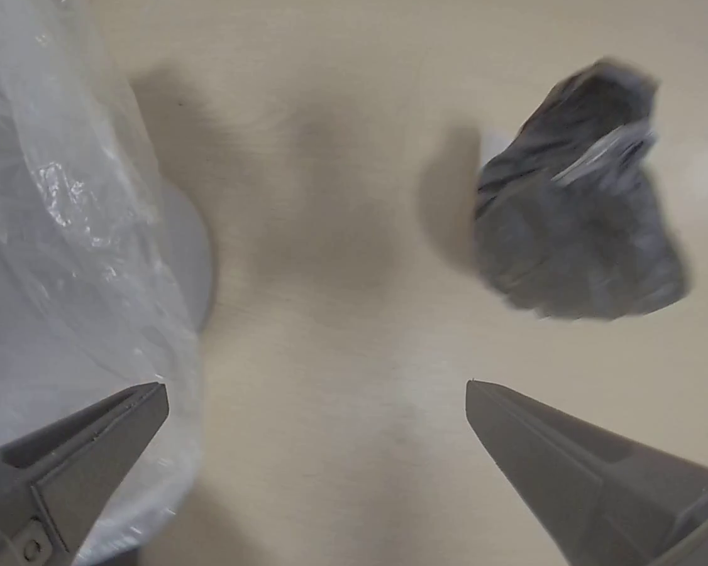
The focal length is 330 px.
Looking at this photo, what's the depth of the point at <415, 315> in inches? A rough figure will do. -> 10 inches
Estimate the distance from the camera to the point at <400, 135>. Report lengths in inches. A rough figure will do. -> 10 inches
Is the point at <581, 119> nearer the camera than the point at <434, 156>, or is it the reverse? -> The point at <581, 119>
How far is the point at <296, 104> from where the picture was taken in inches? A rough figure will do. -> 10 inches
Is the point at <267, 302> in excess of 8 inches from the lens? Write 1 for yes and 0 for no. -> 1
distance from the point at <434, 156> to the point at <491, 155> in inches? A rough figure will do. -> 2 inches
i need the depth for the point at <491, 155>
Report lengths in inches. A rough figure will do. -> 10 inches
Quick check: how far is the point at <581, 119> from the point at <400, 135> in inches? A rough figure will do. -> 6 inches
